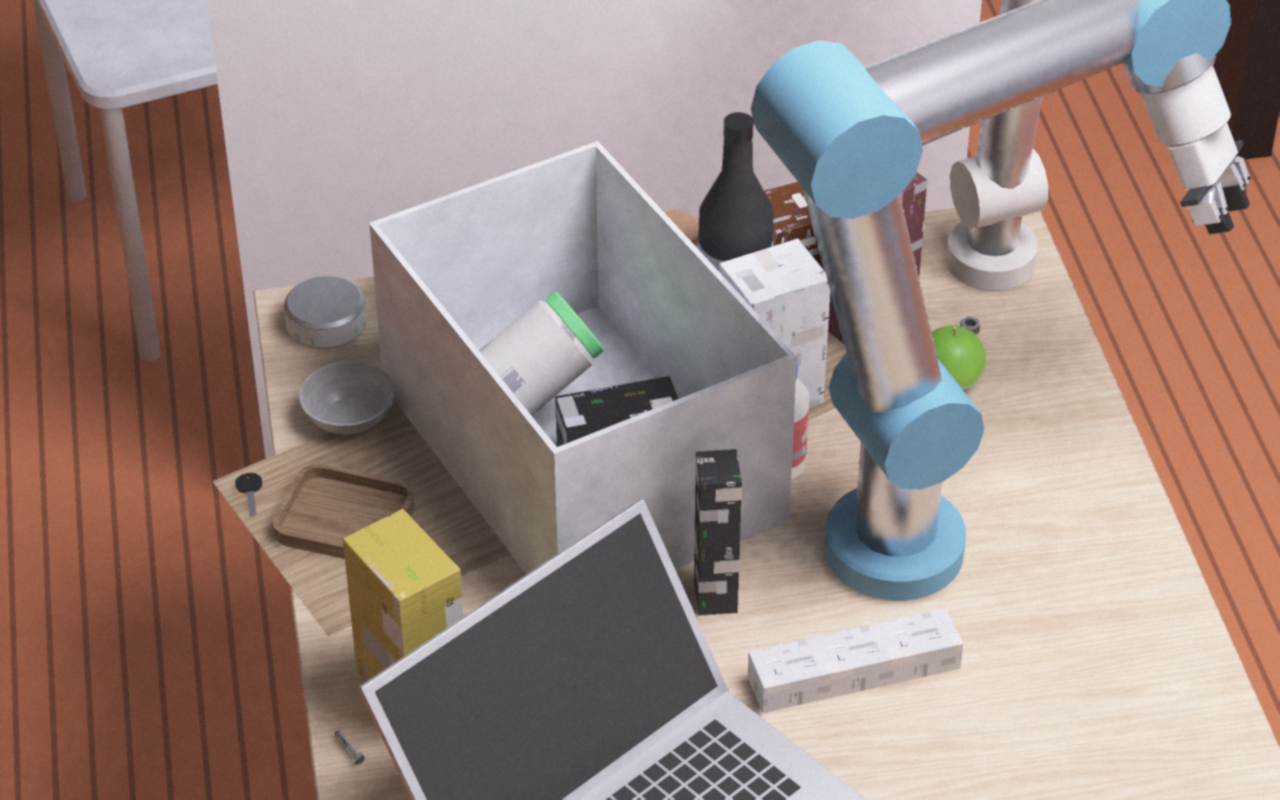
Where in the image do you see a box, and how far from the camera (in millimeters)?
(717, 531), 2687 millimeters

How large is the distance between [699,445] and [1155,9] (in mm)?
580

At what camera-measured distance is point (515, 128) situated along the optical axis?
3.393 meters

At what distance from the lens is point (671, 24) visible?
3332 mm

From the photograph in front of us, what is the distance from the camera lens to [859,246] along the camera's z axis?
97.32 inches

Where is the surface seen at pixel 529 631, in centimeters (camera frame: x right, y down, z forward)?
(-9.8, 20.5, 255.6)

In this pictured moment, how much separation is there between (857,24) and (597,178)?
55.0 cm

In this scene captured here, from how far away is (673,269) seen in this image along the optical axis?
2879 millimetres

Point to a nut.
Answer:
(972, 323)

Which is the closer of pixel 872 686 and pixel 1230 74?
pixel 872 686

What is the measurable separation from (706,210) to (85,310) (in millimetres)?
1417

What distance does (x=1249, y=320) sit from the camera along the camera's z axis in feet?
13.172

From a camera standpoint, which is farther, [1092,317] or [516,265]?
[1092,317]

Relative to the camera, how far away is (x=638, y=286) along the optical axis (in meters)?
2.974

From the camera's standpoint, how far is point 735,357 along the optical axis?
2.820 metres

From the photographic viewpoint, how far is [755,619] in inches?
108.71

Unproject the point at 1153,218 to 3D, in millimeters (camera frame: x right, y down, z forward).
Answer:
(745, -263, 4179)

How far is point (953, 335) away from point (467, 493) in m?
0.526

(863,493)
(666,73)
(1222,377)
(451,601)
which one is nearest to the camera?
(451,601)
